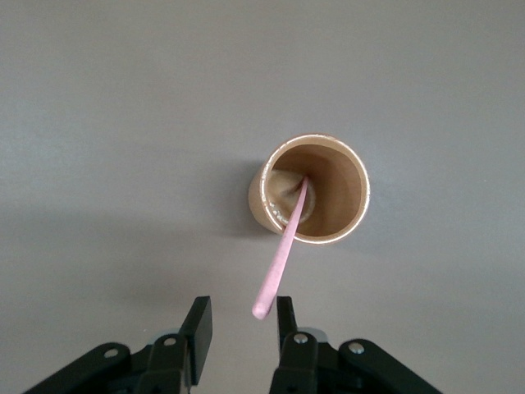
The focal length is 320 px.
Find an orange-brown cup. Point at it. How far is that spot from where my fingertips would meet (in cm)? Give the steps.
Where the fingertips would meet: pixel (243, 313), depth ≈ 16.4 cm
Orange-brown cup: pixel (338, 194), depth ≈ 26.1 cm
Forward = object depth - fingertip depth = 26.1 - 16.4 = 9.7 cm
Right of the fingertips ≈ 7.1 cm
Down from the fingertips ≈ -6.2 cm
Straight-line distance = √(forward² + right² + down²) = √(9.7² + 7.1² + (-6.2)²) = 13.5 cm
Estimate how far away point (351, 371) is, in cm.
10.2
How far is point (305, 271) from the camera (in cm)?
34.1
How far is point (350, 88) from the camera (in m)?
0.35
